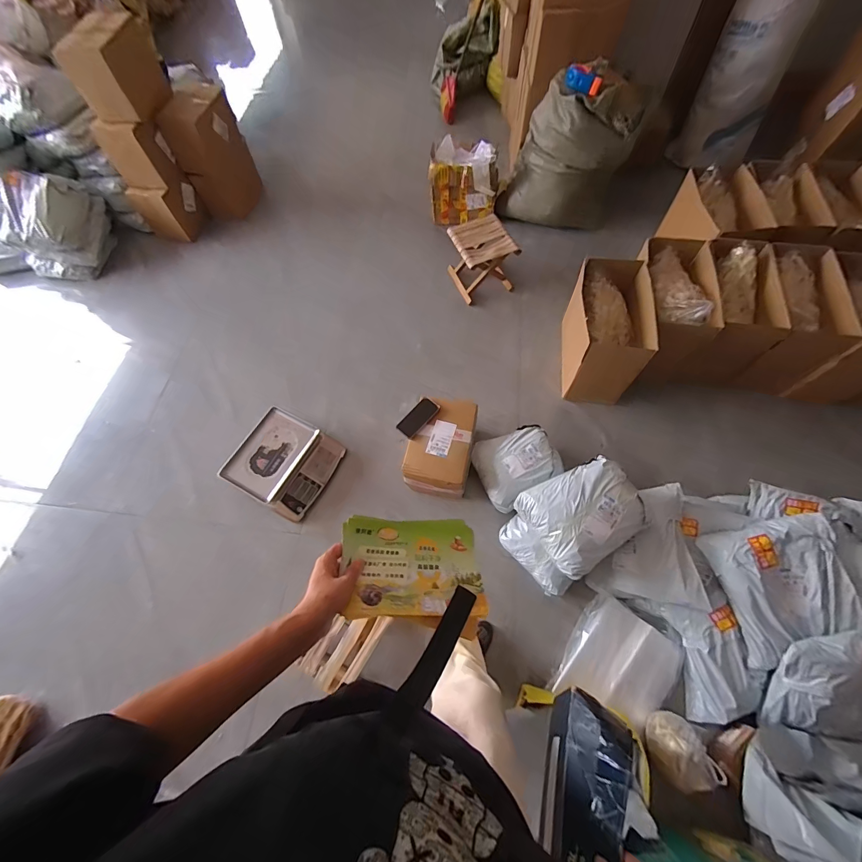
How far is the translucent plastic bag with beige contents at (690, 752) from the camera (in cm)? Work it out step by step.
Opposite edges: (653, 711), (705, 792)
Physical size ≈ 25.6 cm
Size in the image = √((705 − 653)² + (792 − 711)²) = 96 px
Focal length ≈ 370 px
Distance from the camera = focal length × physical size / size in the image = 370 × 25.6 / 96 = 98.7 cm
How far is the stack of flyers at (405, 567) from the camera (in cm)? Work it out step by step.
Opposite edges: (342, 613), (487, 613)
Physical size ≈ 21.4 cm
Size in the image = 487 − 342 = 145 px
Distance from the camera = focal length × physical size / size in the image = 370 × 21.4 / 145 = 54.6 cm
